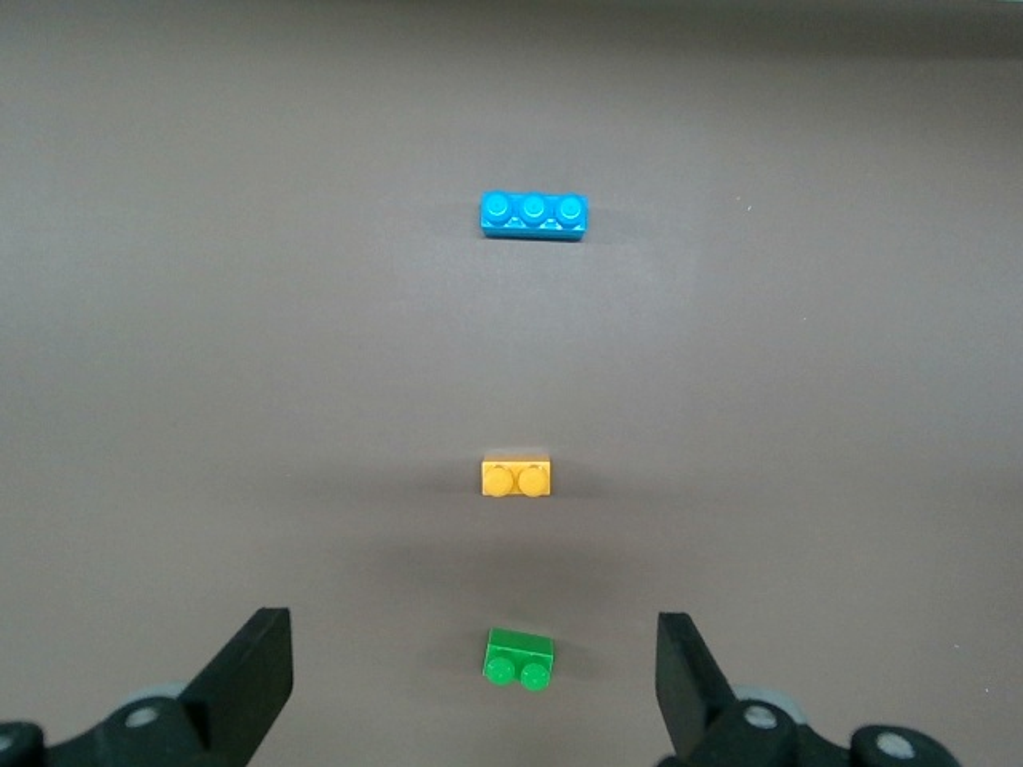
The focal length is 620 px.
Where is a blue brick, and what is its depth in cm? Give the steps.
Position in the image: (509, 214)
Endpoints: (479, 213), (586, 217)
Size in pixels = √((586 − 479)² + (217 − 213)²) = 107 px
Actual size ≈ 9.3 cm
Depth = focal length × actual size / size in pixels = 620 × 9.3 / 107 = 53.9 cm
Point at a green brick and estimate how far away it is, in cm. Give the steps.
Position in the image: (520, 655)
Endpoints: (487, 654), (551, 666)
Size in pixels = √((551 − 487)² + (666 − 654)²) = 65 px
Actual size ≈ 6.0 cm
Depth = focal length × actual size / size in pixels = 620 × 6.0 / 65 = 57.2 cm
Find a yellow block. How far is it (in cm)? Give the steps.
Position in the image: (505, 475)
Endpoints: (481, 476), (550, 476)
Size in pixels = 550 − 481 = 69 px
Actual size ≈ 6.1 cm
Depth = focal length × actual size / size in pixels = 620 × 6.1 / 69 = 54.8 cm
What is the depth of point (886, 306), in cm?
59.0
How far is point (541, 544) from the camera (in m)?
0.60
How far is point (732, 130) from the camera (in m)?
0.58
